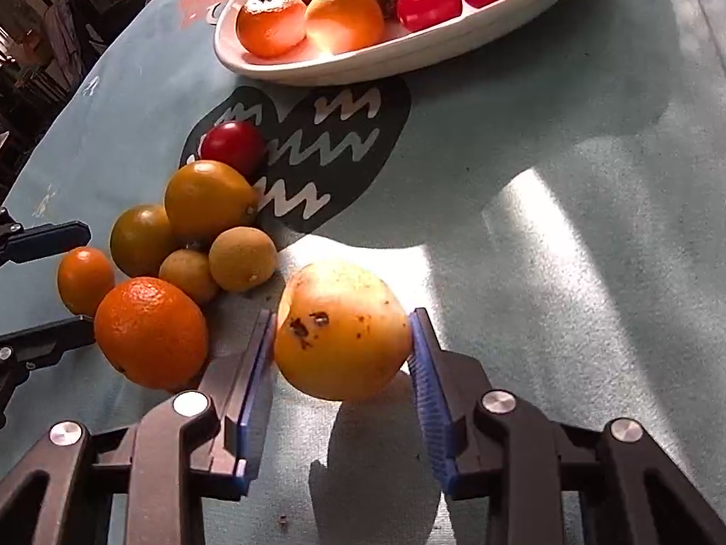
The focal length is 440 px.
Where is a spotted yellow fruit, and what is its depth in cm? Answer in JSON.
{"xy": [342, 330], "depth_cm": 9.9}
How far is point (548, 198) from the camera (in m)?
0.129
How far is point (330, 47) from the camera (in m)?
0.199
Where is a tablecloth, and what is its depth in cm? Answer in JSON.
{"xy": [670, 246], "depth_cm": 10.2}
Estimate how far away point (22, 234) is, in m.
0.202
